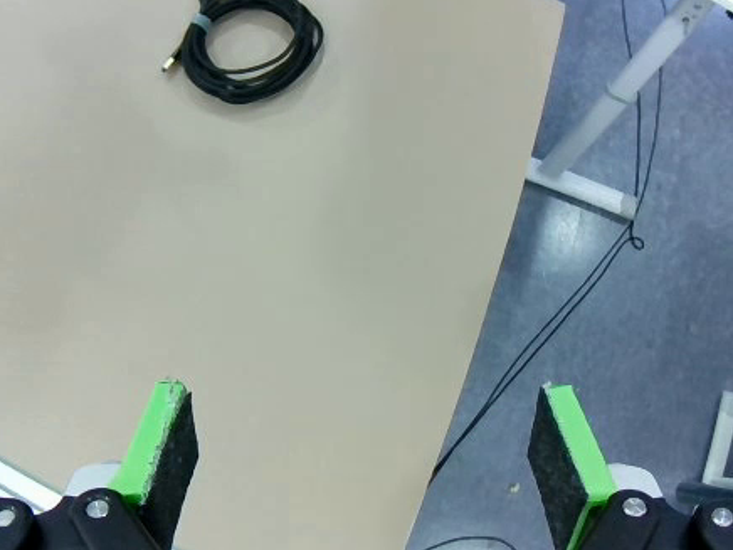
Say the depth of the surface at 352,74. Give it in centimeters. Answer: ~52.7 cm
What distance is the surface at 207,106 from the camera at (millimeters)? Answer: ~511 mm
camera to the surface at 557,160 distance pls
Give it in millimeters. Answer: ~1328 mm
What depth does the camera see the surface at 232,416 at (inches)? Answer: ~18.0 in
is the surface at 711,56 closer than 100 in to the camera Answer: Yes
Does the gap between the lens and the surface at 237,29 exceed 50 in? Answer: No
